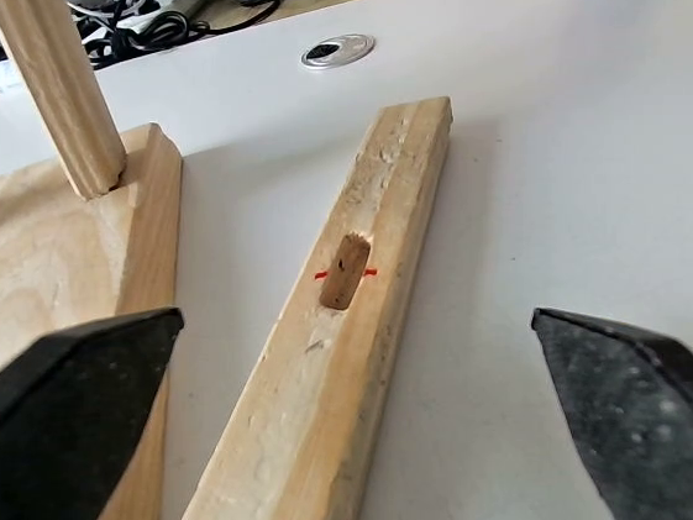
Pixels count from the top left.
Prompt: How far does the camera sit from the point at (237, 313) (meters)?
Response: Roughly 0.148 m.

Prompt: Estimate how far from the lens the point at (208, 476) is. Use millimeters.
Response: Roughly 87 mm.

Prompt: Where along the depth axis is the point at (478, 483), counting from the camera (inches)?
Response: Roughly 3.6 in.

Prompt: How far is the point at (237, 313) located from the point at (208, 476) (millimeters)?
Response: Roughly 69 mm.

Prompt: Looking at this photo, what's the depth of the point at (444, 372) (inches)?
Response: Roughly 4.4 in.

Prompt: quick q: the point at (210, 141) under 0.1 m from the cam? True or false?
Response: False.

